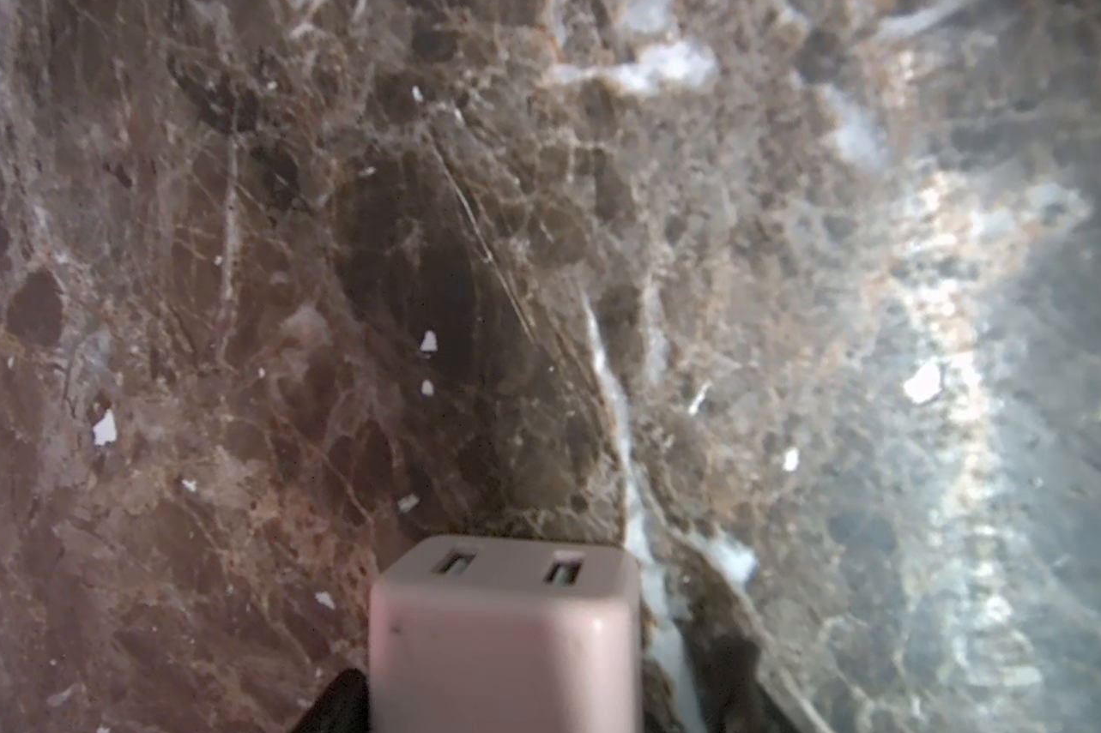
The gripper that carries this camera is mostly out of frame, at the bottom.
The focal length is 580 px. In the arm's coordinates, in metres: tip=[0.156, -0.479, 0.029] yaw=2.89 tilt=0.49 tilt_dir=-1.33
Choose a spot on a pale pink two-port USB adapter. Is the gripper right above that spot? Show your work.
Pale pink two-port USB adapter: pixel (505, 672)
Where the gripper would land: (540, 698)
Error right in the image ≈ -0.002 m
Error up in the image ≈ 0.012 m
Image right, in the arm's axes = (cos(yaw), sin(yaw)) = (cos(2.89), sin(2.89)) = (-0.969, 0.249)
Image up, in the arm's axes = (-sin(yaw), cos(yaw)) = (-0.249, -0.969)
Move = error right × image right + error up × image up = -0.002 × (-0.969, 0.249) + 0.012 × (-0.249, -0.969) = (-0.001, -0.012) m
Goal = tip + move = (0.156, -0.479) + (-0.001, -0.012) = (0.155, -0.491) m
Distance to move = √((-0.001)² + (-0.012)²) = 0.012 m
Lined up (within 0.02 m)? 0.012 < 0.02, so yes
